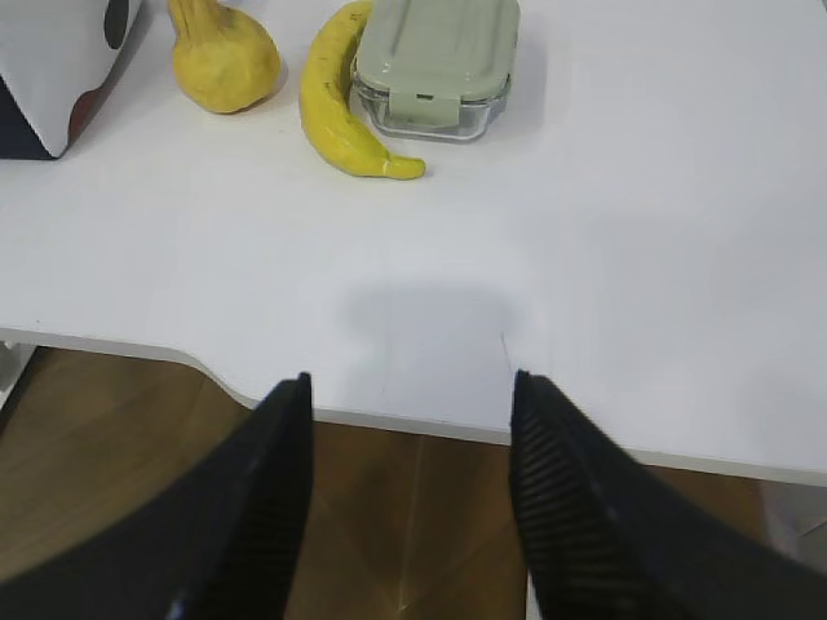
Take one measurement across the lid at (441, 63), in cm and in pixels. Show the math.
True size ≈ 10.1 cm
Edges: (355, 63), (512, 63)
Size in pixels = 512 − 355 = 157 px
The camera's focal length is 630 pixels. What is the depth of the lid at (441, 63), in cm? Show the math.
Distance from the camera = focal length × true size ÷ size in pixels = 630 × 10.1 ÷ 157 = 40.5 cm
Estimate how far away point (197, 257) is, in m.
0.39
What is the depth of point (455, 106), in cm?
41.1
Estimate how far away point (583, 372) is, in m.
0.35
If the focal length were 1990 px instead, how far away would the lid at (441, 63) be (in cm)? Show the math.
Distance from the camera = focal length × true size ÷ size in pixels = 1990 × 10.1 ÷ 157 = 128.0 cm
